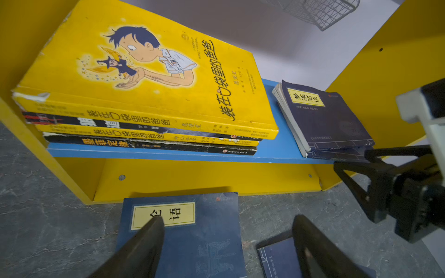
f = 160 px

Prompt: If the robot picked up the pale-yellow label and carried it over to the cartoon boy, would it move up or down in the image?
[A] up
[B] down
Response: [A]

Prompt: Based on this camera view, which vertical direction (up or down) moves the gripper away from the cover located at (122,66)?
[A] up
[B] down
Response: [B]

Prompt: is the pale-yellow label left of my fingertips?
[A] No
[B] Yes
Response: [B]

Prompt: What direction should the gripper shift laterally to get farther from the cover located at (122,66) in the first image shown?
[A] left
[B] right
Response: [B]

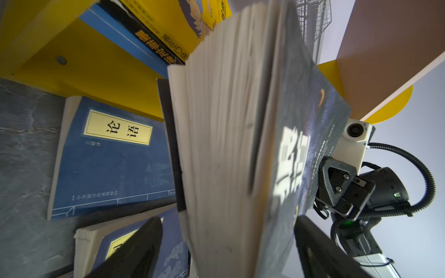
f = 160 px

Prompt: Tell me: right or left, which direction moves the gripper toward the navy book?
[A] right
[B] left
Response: [B]

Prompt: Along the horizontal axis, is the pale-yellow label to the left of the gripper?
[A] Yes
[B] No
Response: [A]

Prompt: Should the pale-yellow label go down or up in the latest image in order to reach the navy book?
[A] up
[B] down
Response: [B]

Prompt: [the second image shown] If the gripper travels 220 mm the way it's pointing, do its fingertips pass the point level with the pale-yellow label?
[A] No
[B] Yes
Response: [B]

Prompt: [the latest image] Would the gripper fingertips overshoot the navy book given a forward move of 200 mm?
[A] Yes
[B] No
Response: [A]

